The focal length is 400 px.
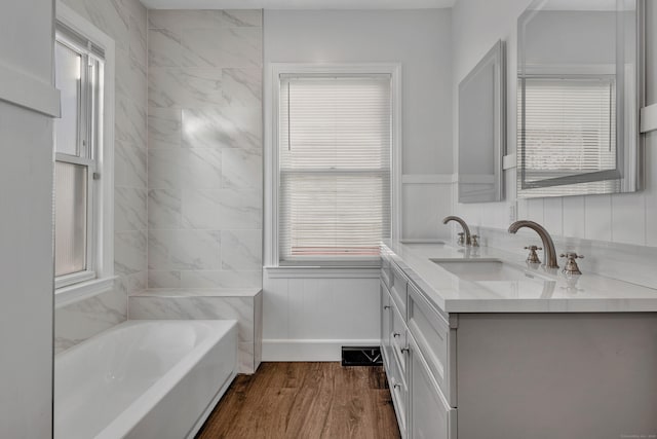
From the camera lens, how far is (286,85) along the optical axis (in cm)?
302

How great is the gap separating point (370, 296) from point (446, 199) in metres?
0.91

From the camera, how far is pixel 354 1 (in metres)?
2.86

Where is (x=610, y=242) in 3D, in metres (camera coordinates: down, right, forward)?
(0.07, 0.89, 1.27)

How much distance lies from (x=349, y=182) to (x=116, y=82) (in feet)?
5.59

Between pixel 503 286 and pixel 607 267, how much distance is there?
1.44 feet

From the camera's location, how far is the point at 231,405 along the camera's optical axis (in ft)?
7.63

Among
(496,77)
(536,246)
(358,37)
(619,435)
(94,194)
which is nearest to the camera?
(619,435)

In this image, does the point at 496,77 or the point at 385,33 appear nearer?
the point at 496,77

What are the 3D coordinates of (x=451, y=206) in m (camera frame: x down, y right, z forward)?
(-0.10, 0.91, 2.99)

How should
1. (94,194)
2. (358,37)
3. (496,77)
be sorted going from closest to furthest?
1. (496,77)
2. (94,194)
3. (358,37)

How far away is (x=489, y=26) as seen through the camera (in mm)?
2246

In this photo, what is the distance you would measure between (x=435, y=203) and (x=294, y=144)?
3.75 feet

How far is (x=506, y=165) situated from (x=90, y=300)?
96.2 inches

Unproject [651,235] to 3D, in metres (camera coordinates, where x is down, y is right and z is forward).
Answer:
(0.04, 0.88, 1.10)

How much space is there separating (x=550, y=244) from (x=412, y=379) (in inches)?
27.6

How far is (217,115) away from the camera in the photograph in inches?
118

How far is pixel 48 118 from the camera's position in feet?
2.00

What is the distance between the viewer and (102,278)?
8.31 ft

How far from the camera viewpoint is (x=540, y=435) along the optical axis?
96 cm

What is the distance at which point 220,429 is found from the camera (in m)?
2.07

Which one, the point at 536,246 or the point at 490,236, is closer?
the point at 536,246

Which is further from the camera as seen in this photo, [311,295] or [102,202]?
[311,295]
